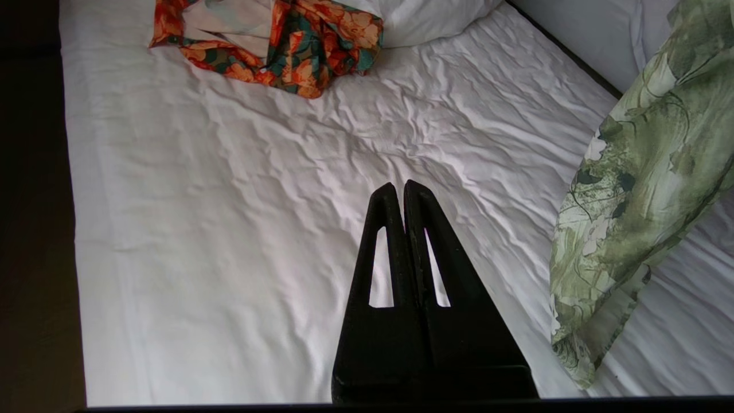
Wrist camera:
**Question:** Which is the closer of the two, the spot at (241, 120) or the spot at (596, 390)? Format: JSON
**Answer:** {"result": "spot at (596, 390)"}

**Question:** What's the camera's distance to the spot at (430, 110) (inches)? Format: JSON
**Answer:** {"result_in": 30.3}

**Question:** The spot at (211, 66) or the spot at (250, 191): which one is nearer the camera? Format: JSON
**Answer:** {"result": "spot at (250, 191)"}

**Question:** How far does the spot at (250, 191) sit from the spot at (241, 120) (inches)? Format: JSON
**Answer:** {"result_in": 6.3}

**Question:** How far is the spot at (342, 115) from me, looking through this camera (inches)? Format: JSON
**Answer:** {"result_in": 28.5}

